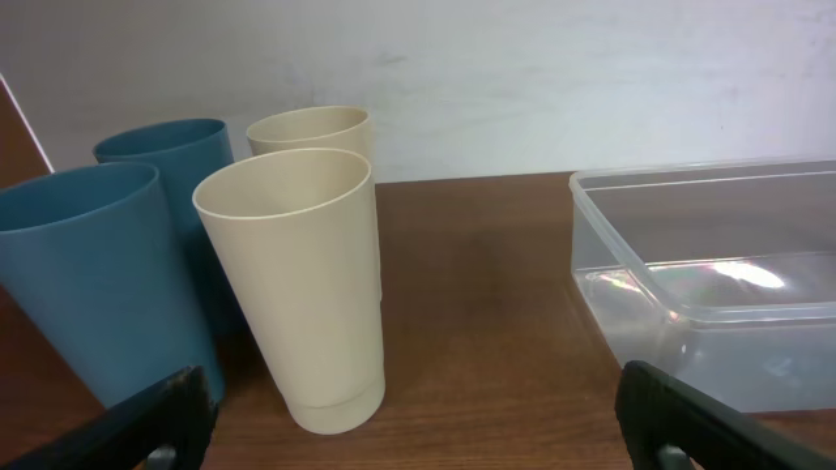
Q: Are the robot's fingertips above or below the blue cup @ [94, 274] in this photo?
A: Below.
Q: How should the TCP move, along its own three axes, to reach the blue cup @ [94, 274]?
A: 0.162 m to the left, 0.038 m down, 0.109 m forward.
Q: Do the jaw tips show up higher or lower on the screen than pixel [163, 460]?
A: Higher.
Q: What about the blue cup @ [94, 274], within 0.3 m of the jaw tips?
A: Yes.
